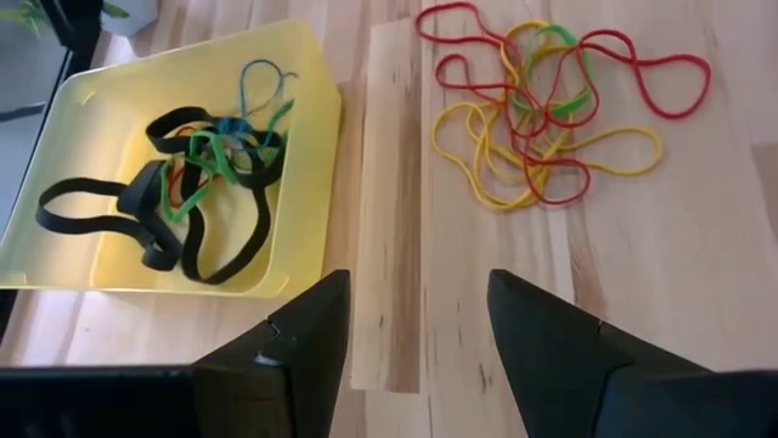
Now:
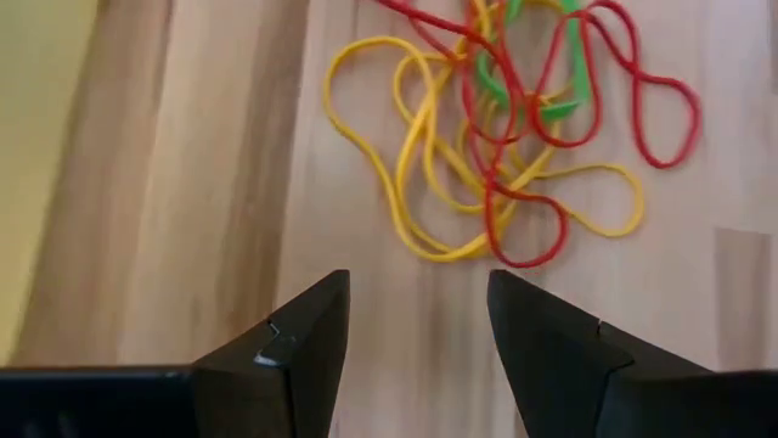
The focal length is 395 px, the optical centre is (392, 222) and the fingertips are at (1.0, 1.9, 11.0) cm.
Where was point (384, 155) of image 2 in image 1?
[467, 162]
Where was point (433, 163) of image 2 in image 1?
[493, 158]
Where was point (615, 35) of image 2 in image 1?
[612, 47]
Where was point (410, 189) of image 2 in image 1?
[483, 175]
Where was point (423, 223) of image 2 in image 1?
[492, 191]
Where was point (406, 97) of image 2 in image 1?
[474, 129]
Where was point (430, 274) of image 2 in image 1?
[501, 218]
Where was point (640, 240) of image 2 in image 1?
[665, 173]
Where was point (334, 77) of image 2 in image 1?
[436, 131]
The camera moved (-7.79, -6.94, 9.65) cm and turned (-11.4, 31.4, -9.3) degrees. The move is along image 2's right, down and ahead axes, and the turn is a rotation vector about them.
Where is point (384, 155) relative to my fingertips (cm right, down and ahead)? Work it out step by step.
In image 1: (467, 162)
Lens distortion: small
Corrected for the turn = (467, 162) rotated by (11.4, -31.4, 9.3) degrees = (259, 67)
Parallax in x = 259 − 384 = -125 px
Pixels from centre = 259 − 392 = -133 px
Depth = (focal length × move right − pixels from centre × move ahead) ÷ parallax = (395 × (-7.79) − (-133) × 9.65) ÷ (-125) = (-3077.05 − (-1283.45)) ÷ (-125) = -1793.6 ÷ (-125) = 14.3 cm
Right of the camera = (x − centre x) × depth ÷ focal length = (384 − 392) × 14.3 ÷ 395 = -0.3 cm
Down from the camera = (y − centre y) × depth ÷ focal length = (155 − 222) × 14.3 ÷ 395 = -2.4 cm
Offset = (right, down, depth) − fingertips = (-0.3, -2.4, 14.3) − (1.0, 1.9, 11.0) = (-1.3, -4.3, 3.3) cm
If I closed now, would that point be between the fingertips? no
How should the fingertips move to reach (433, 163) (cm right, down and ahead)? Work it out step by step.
In image 1: (493, 158)
Lens distortion: small
Corrected for the turn = (493, 158) rotated by (11.4, -31.4, 9.3) degrees = (287, 71)
Parallax in x = 287 − 433 = -146 px
Pixels from centre = 287 − 392 = -105 px
Depth = (focal length × move right − pixels from centre × move ahead) ÷ parallax = (395 × (-7.79) − (-105) × 9.65) ÷ (-146) = (-3077.05 − (-1013.25)) ÷ (-146) = -2063.8 ÷ (-146) = 14.1 cm
Right of the camera = (x − centre x) × depth ÷ focal length = (433 − 392) × 14.1 ÷ 395 = 1.5 cm
Down from the camera = (y − centre y) × depth ÷ focal length = (163 − 222) × 14.1 ÷ 395 = -2.1 cm
Offset = (right, down, depth) − fingertips = (1.5, -2.1, 14.1) − (1.0, 1.9, 11.0) = (0.5, -4.0, 3.1) cm
If I closed now, would that point be between the fingertips? no
